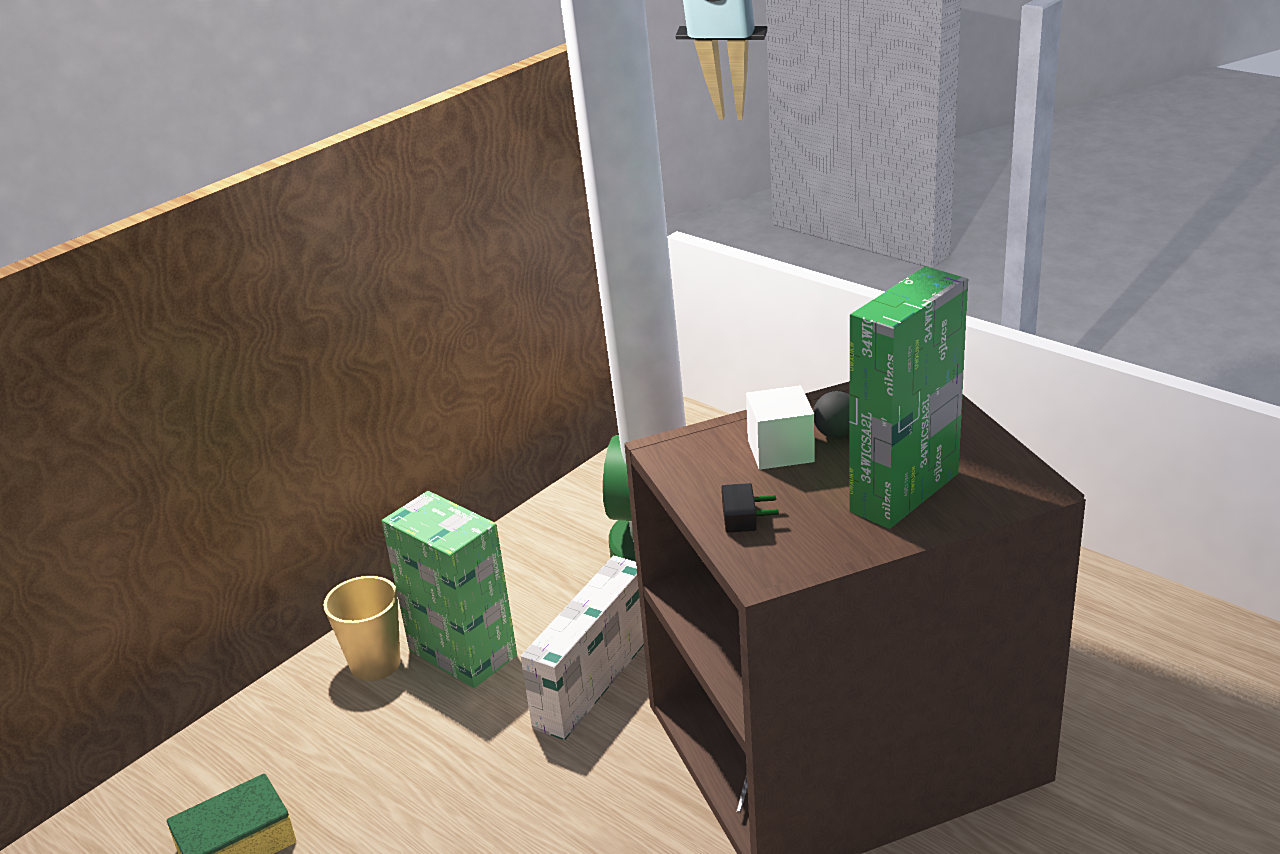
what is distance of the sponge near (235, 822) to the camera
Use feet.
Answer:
4.1 feet
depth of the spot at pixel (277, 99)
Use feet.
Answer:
12.2 feet
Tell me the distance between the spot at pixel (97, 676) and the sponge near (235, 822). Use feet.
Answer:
0.8 feet
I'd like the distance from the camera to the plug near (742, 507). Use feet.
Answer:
3.6 feet
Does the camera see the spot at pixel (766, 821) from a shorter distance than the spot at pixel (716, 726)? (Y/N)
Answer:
Y
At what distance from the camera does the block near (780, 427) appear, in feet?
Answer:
3.8 feet
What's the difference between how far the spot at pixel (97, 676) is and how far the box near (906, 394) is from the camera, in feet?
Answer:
1.2 feet
